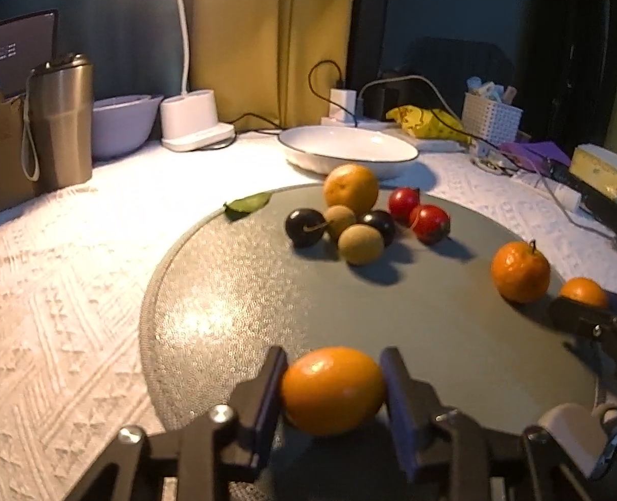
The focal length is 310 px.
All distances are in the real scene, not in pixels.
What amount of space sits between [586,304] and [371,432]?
14.0 cm

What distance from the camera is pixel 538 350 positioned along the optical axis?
13.9 cm

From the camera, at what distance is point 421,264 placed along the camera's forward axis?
204 mm

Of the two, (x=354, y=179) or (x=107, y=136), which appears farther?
(x=107, y=136)

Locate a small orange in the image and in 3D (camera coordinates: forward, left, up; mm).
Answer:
(332,391), at (87, -7, -43)

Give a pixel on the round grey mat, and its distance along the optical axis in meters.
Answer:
[212,307], 0.160 meters

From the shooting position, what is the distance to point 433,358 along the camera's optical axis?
0.137 m

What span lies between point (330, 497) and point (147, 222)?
0.770ft

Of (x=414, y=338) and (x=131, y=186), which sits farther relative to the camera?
(x=131, y=186)

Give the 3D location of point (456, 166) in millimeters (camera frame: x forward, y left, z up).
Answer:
(429, -225, 134)

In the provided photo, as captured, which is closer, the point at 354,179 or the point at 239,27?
the point at 354,179

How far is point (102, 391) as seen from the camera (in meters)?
0.110

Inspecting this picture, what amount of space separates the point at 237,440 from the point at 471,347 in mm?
132

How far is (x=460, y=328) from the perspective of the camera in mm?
155

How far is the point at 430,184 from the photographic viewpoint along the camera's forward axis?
350 millimetres

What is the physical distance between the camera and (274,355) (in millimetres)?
106

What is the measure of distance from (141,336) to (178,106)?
38.7cm

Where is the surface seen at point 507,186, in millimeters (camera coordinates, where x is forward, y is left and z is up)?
(383, -289, 102)

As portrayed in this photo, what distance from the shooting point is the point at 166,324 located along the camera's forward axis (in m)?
0.146
